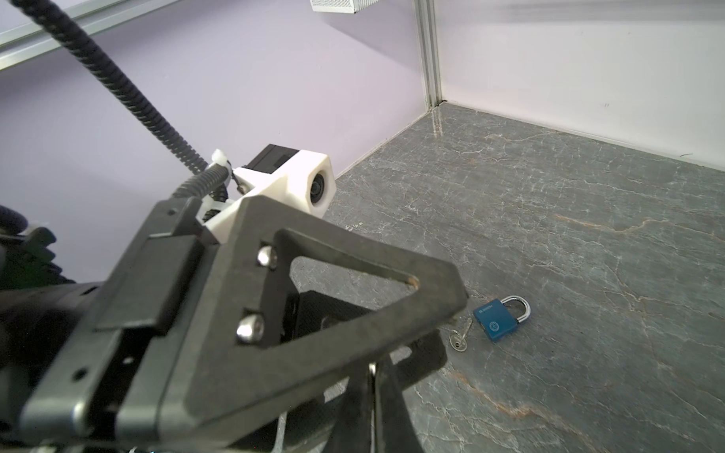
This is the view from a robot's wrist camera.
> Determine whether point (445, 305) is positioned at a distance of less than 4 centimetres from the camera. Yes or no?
No.
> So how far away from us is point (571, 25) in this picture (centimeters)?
42.8
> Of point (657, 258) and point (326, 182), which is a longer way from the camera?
point (657, 258)
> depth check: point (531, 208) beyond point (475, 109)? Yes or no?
No.
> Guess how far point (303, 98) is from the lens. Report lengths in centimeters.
56.4
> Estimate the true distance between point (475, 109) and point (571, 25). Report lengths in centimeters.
23.2
